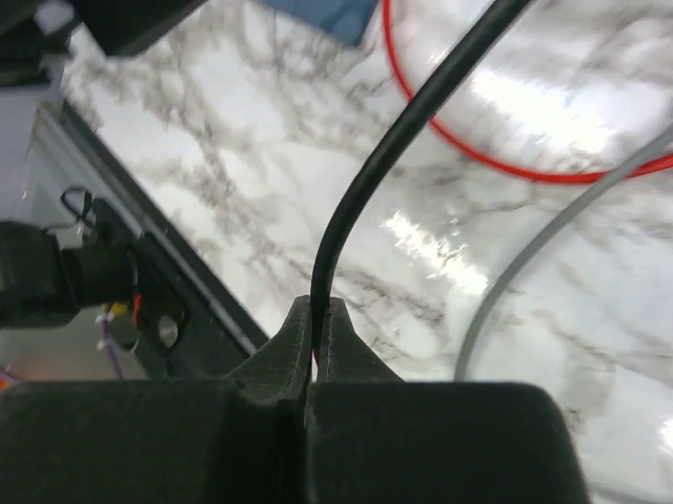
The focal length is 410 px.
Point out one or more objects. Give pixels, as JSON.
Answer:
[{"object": "black cable", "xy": [358, 201]}]

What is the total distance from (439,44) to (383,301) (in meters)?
0.16

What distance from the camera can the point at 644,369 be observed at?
198mm

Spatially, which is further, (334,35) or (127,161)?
(127,161)

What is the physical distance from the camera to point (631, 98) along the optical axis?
0.629 ft

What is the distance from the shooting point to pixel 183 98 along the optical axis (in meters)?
0.38

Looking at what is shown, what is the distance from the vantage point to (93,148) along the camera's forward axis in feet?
1.57

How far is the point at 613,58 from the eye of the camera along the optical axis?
194mm

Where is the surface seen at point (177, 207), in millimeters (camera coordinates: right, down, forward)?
(-156, -45, 395)

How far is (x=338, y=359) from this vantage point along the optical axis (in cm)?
9.0

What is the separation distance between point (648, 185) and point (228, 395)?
0.22m

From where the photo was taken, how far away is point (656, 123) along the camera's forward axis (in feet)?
0.61

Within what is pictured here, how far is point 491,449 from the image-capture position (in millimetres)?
30

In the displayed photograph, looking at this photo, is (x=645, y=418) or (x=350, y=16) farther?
(x=350, y=16)

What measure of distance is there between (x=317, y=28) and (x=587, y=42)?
16.6cm

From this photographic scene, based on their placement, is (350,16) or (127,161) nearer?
(350,16)

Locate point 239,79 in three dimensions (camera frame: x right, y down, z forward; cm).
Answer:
(-8.1, -14.3, 33.4)

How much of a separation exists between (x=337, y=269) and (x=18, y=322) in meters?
0.27
